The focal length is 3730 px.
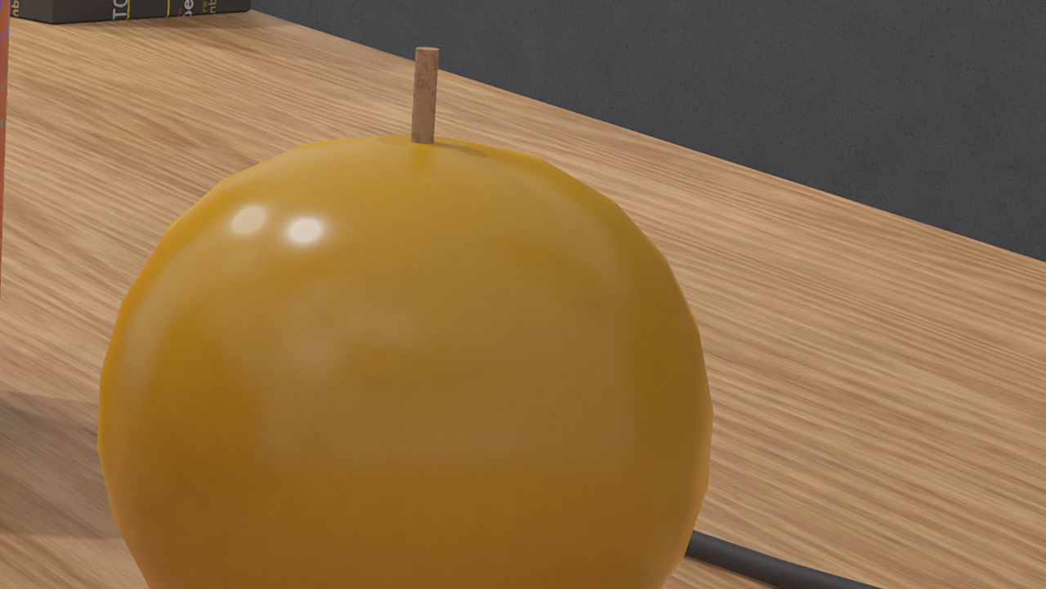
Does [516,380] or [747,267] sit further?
[747,267]

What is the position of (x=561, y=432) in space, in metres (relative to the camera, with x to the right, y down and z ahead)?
(0.004, 0.014, 0.381)

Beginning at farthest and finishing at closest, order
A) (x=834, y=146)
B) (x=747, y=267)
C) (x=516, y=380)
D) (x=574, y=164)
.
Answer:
(x=834, y=146) → (x=574, y=164) → (x=747, y=267) → (x=516, y=380)

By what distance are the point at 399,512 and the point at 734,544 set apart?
0.105m

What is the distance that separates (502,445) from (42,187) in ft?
1.160

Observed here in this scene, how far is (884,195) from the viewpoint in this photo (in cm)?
387.7

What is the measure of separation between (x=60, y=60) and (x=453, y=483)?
528mm

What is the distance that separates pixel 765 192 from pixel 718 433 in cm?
21.9

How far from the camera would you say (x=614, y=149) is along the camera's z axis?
2.652 ft

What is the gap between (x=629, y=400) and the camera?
0.387 m

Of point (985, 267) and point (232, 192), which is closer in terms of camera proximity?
point (232, 192)

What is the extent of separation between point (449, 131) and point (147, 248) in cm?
16.5

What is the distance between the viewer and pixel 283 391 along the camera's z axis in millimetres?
379

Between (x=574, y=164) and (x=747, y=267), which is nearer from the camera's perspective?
(x=747, y=267)

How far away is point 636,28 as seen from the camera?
13.371 feet

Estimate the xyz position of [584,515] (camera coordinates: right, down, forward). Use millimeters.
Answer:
(6, 23, 384)

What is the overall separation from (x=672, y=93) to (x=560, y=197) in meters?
3.665

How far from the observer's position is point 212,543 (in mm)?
385

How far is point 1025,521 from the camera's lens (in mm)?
509

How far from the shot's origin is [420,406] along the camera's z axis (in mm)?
377

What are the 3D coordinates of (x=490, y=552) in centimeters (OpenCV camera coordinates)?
(-0.3, 2.6, 38.0)

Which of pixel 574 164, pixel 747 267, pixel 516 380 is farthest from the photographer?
pixel 574 164

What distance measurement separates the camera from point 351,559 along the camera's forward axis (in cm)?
37.9
